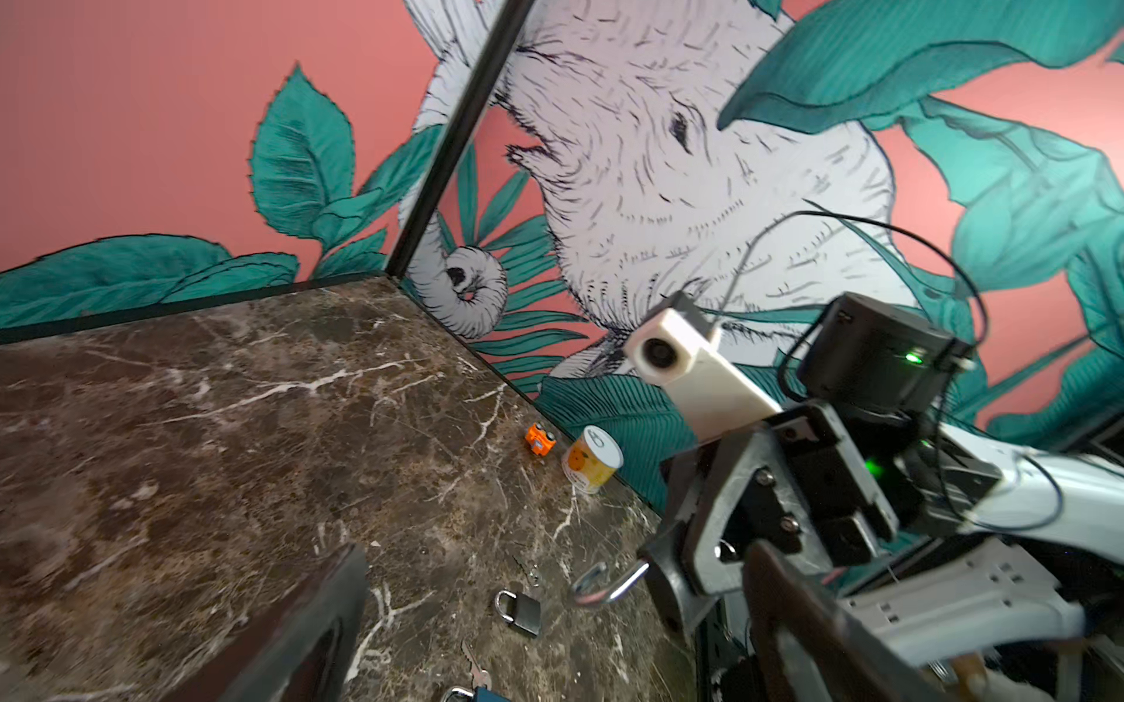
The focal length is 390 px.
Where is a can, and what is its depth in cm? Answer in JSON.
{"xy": [590, 461], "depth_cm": 58.8}
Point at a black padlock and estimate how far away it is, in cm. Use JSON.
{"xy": [528, 610], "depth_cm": 40.1}
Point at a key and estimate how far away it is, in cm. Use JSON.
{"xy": [482, 678], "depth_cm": 34.2}
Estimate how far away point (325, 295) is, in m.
0.60
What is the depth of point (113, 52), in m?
0.31
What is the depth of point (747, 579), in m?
0.09
